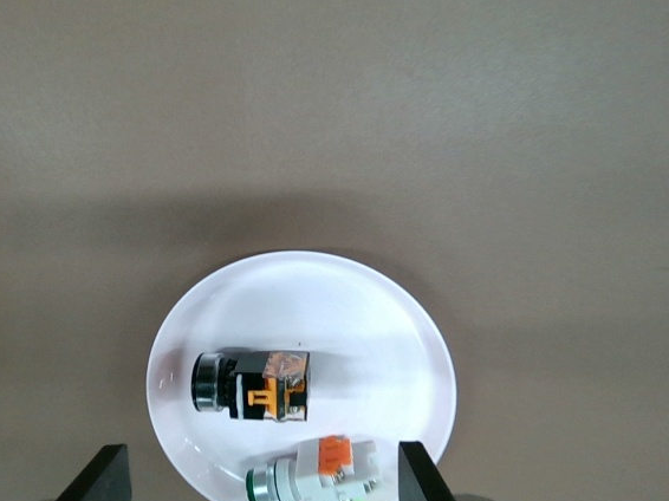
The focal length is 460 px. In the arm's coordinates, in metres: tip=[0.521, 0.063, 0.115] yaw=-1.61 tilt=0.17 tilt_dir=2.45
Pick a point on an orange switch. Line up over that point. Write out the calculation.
Orange switch: at (255, 383)
Going straight down, the gripper lands at: (293, 334)
Offset right in the image ≈ -0.018 m
Offset up in the image ≈ -0.017 m
Image right, in the arm's axes = (cos(yaw), sin(yaw)) = (cos(-1.61), sin(-1.61)) = (-0.039, -0.999)
Image up, in the arm's axes = (-sin(yaw), cos(yaw)) = (0.999, -0.039)
Move = offset right * image right + offset up * image up = -0.018 * (-0.039, -0.999) + (-0.017) * (0.999, -0.039) = (-0.016, 0.019) m
Goal = tip + move = (0.521, 0.063) + (-0.016, 0.019) = (0.505, 0.082) m
Length of the move = sqrt((-0.016)^2 + 0.019^2) = 0.025 m
Lined up before the move (within 0.02 m)? 0.025 >= 0.02, so no
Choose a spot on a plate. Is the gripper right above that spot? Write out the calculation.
Plate: at (385, 318)
Going straight down, the gripper lands at: (293, 334)
Offset right in the image ≈ 0.055 m
Offset up in the image ≈ 0.012 m
Image right, in the arm's axes = (cos(yaw), sin(yaw)) = (cos(-1.61), sin(-1.61)) = (-0.039, -0.999)
Image up, in the arm's axes = (-sin(yaw), cos(yaw)) = (0.999, -0.039)
Move = offset right * image right + offset up * image up = 0.055 * (-0.039, -0.999) + 0.012 * (0.999, -0.039) = (0.010, -0.055) m
Goal = tip + move = (0.521, 0.063) + (0.010, -0.055) = (0.531, 0.008) m
Length of the move = sqrt(0.010^2 + (-0.055)^2) = 0.056 m
Lined up (within 0.02 m)? 0.056 >= 0.02, so no
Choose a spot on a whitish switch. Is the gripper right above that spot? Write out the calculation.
Whitish switch: at (309, 479)
Going straight down, the gripper lands at: (293, 334)
Offset right in the image ≈ 0.011 m
Offset up in the image ≈ -0.079 m
Image right, in the arm's axes = (cos(yaw), sin(yaw)) = (cos(-1.61), sin(-1.61)) = (-0.039, -0.999)
Image up, in the arm's axes = (-sin(yaw), cos(yaw)) = (0.999, -0.039)
Move = offset right * image right + offset up * image up = 0.011 * (-0.039, -0.999) + (-0.079) * (0.999, -0.039) = (-0.079, -0.008) m
Goal = tip + move = (0.521, 0.063) + (-0.079, -0.008) = (0.442, 0.055) m
Length of the move = sqrt((-0.079)^2 + (-0.008)^2) = 0.079 m
Lined up (within 0.02 m)? 0.079 >= 0.02, so no
